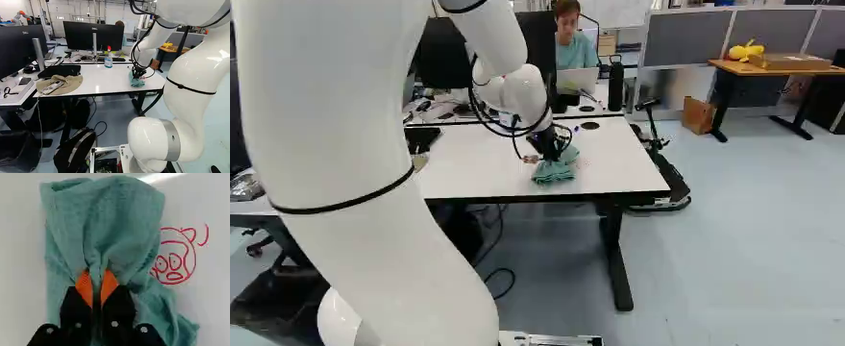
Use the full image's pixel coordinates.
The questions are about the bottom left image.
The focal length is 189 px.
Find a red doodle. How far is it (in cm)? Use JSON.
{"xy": [175, 264], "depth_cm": 21.3}
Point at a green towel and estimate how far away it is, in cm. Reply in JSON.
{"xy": [104, 217], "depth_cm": 15.8}
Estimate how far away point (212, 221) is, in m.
0.218
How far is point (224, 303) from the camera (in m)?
0.204
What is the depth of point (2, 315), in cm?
21.3
